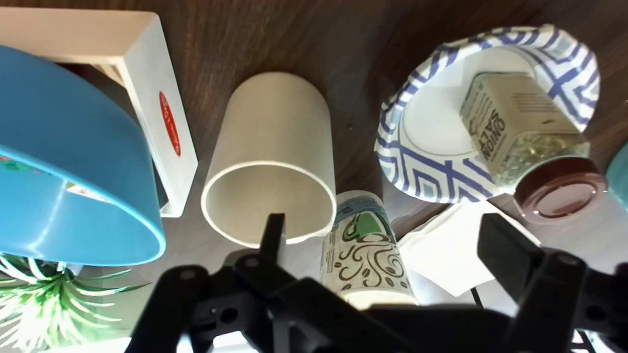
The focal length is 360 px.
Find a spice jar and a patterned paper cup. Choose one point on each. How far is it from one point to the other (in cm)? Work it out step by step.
Spice jar: at (525, 128), depth ≈ 21.2 cm
Patterned paper cup: at (368, 250), depth ≈ 28.8 cm
Offset in the image plane ≈ 12.0 cm
Depth offset = 28.8 − 21.2 = 7.6 cm
Straight-line distance = √(offset in the image plane² + depth offset²) = √(12.0² + 7.6²) = 14.2 cm
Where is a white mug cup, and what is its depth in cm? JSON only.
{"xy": [277, 125], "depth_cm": 21.2}
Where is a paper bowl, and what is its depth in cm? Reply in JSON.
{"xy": [436, 133], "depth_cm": 29.6}
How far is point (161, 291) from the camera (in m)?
0.098
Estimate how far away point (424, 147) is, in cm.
30.3
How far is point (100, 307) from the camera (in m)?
1.006
